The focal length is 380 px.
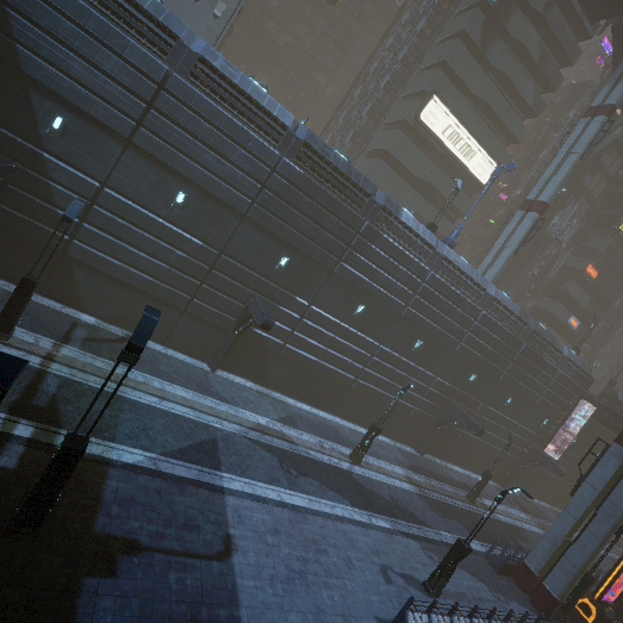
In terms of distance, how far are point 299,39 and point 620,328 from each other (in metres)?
62.3

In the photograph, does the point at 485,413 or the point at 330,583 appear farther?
the point at 485,413

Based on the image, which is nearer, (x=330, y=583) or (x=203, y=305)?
(x=330, y=583)

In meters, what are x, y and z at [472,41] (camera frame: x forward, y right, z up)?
(31.75, 14.17, 23.79)

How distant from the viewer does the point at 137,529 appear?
35.4ft

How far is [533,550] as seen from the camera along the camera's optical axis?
65.5 feet

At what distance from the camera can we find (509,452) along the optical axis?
34334mm

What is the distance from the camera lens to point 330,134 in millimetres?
40684

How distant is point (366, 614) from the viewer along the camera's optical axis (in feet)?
41.3

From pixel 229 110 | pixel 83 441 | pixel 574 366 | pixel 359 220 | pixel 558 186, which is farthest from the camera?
pixel 574 366

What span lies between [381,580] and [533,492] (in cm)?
3231

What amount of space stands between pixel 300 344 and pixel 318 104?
150 feet

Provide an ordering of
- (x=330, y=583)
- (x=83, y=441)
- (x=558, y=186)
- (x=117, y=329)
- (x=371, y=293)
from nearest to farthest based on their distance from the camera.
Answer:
(x=83, y=441) → (x=330, y=583) → (x=117, y=329) → (x=371, y=293) → (x=558, y=186)

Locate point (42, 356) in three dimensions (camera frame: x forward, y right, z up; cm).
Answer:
(1490, -991, -164)

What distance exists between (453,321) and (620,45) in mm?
32210

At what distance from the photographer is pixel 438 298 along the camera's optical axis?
25684mm

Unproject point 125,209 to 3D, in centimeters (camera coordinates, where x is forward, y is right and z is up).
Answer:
(1828, -862, 483)

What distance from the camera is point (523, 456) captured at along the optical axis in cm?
3454

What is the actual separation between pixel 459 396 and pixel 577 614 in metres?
13.8

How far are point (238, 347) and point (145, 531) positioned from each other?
1250cm

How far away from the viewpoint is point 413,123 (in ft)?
107

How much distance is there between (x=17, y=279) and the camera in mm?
18247

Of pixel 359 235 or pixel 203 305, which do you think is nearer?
pixel 203 305
